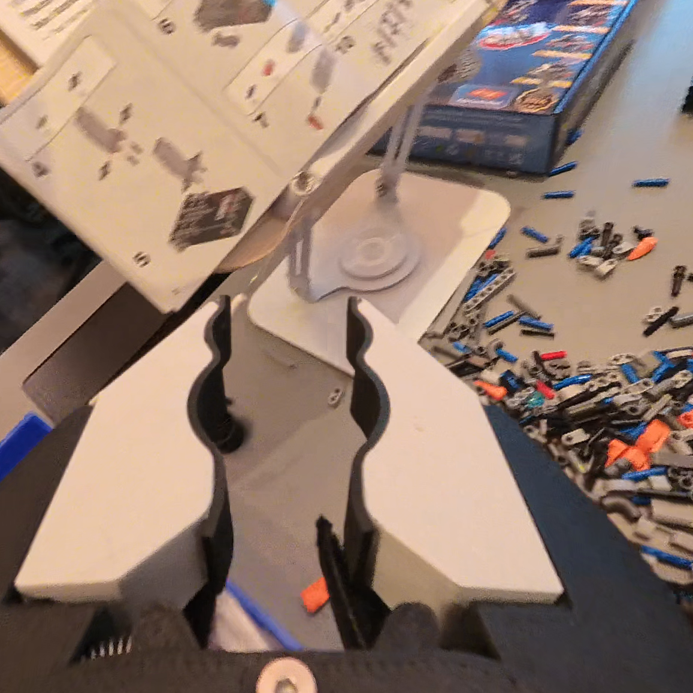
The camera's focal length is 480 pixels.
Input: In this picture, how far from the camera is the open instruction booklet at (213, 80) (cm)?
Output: 24 cm.
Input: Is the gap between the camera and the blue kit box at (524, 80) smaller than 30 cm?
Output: No.
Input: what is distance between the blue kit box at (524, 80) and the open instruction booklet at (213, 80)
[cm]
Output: 33 cm.
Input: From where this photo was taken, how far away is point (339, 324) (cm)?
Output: 43 cm.
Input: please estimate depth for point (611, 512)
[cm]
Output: 31 cm.
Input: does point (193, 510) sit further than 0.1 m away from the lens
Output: No.
